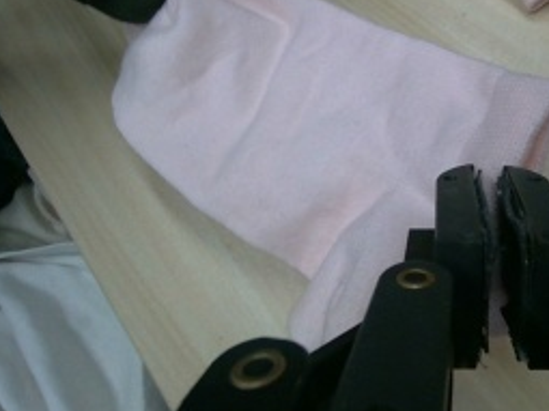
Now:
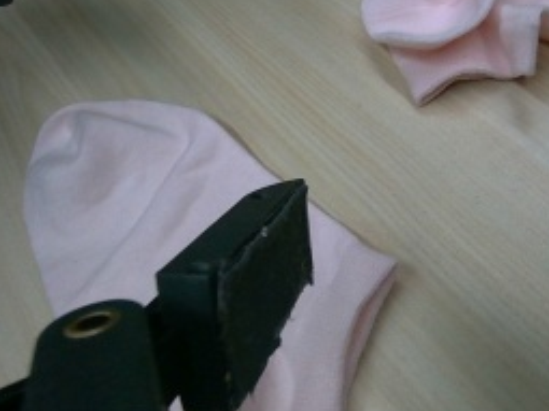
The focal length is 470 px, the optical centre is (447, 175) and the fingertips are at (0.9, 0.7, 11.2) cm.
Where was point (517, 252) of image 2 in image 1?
out of view
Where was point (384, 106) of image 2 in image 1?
[491, 15]
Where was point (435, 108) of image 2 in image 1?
[547, 15]
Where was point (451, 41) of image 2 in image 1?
out of view
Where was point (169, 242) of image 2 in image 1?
[296, 120]
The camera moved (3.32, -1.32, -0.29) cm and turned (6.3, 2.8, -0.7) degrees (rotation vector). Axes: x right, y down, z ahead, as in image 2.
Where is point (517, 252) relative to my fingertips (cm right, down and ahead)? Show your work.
In image 1: out of view, so can't triangulate
Estimated depth ≈ 15.2 cm
Right of the camera = (x - centre x) * depth / focal length = (517 - 447) * 15.2 / 470 = 2.3 cm
Down from the camera = (y - centre y) * depth / focal length = (252 - 175) * 15.2 / 470 = 2.5 cm
Offset = (right, down, depth) - fingertips = (2.3, 2.5, 15.2) - (0.9, 0.7, 11.2) = (1.4, 1.8, 4.0) cm
Between the fingers? no
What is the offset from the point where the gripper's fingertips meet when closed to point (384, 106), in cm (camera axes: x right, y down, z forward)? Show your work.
In image 1: (491, 15)
Lens distortion: small
Corrected for the turn = (491, 15) rotated by (-6.3, -2.8, 0.7) degrees = (468, 72)
Shift in x = 468 - 384 = 84 px
Pixels from centre = 468 - 447 = 21 px
Depth = (focal length * move right - pixels from centre * move ahead) / shift = (470 * 3.32 - 21 * (-0.29)) / 84 = (1560.4 - (-6.09)) / 84 = 1566.49 / 84 = 18.6 cm
Right of the camera = (x - centre x) * depth / focal length = (384 - 447) * 18.6 / 470 = -2.5 cm
Down from the camera = (y - centre y) * depth / focal length = (106 - 175) * 18.6 / 470 = -2.7 cm
Offset = (right, down, depth) - fingertips = (-2.5, -2.7, 18.6) - (0.9, 0.7, 11.2) = (-3.4, -3.4, 7.4) cm
Between the fingers? no
